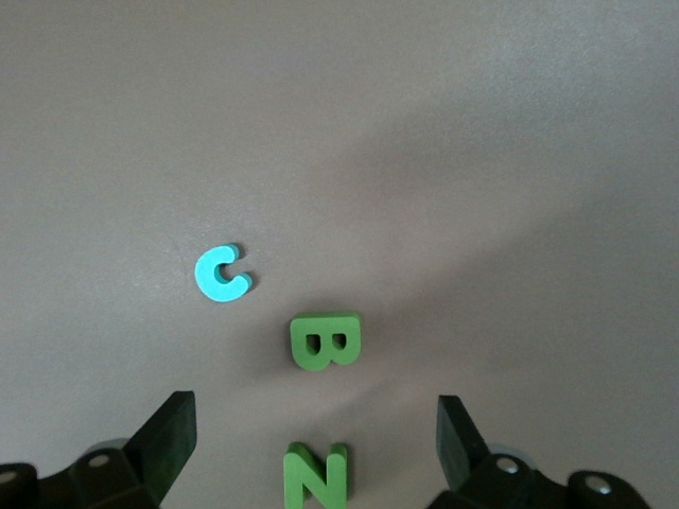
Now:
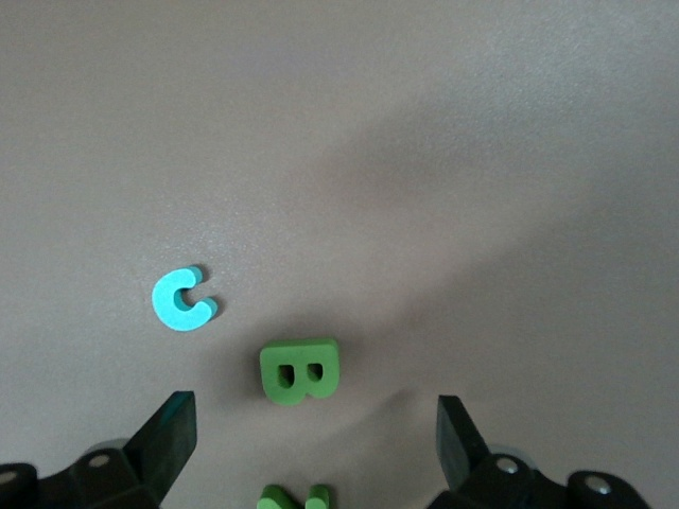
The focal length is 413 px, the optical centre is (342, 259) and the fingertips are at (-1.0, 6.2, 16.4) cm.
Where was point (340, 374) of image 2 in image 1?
[361, 344]
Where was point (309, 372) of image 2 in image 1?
[334, 341]
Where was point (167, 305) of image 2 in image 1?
[208, 279]
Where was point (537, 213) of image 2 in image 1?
[543, 204]
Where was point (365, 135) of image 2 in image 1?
[390, 129]
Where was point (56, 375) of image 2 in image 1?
[105, 339]
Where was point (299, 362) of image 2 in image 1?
[325, 332]
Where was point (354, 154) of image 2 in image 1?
[379, 146]
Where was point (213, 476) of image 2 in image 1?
[244, 433]
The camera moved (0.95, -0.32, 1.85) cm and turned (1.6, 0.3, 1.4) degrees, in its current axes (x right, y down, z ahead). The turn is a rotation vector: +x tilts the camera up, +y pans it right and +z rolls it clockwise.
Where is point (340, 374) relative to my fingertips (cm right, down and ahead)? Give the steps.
In image 1: (361, 344)
Lens distortion: small
Without the rotation = (361, 344) rotated by (-1.6, -0.3, -1.4) degrees = (361, 356)
Parallax in x = 361 - 340 = 21 px
Pixels from centre = 361 - 342 = 19 px
Depth = (focal length * move right - pixels from centre * move ahead) / parallax = (413 * 0.95 - 19 * 1.85) / 21 = (392.35 - 35.15) / 21 = 357.2 / 21 = 17.0 cm
Right of the camera = (x - centre x) * depth / focal length = (340 - 342) * 17.0 / 413 = -0.1 cm
Down from the camera = (y - centre y) * depth / focal length = (374 - 259) * 17.0 / 413 = 4.7 cm
Offset = (right, down, depth) - fingertips = (-0.1, 4.7, 17.0) - (-1.0, 6.2, 16.4) = (0.9, -1.5, 0.6) cm
Would the fingertips close on that exact spot? maybe
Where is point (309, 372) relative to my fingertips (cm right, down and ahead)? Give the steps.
In image 1: (334, 341)
Lens distortion: small
Without the rotation = (334, 341) rotated by (-1.6, -0.3, -1.4) degrees = (334, 353)
Parallax in x = 334 - 309 = 25 px
Pixels from centre = 334 - 342 = -8 px
Depth = (focal length * move right - pixels from centre * move ahead) / parallax = (413 * 0.95 - (-8) * 1.85) / 25 = (392.35 - (-14.8)) / 25 = 407.15 / 25 = 16.3 cm
Right of the camera = (x - centre x) * depth / focal length = (309 - 342) * 16.3 / 413 = -1.3 cm
Down from the camera = (y - centre y) * depth / focal length = (372 - 259) * 16.3 / 413 = 4.5 cm
Offset = (right, down, depth) - fingertips = (-1.3, 4.5, 16.3) - (-1.0, 6.2, 16.4) = (-0.3, -1.7, -0.1) cm
Would the fingertips close on that exact spot? maybe
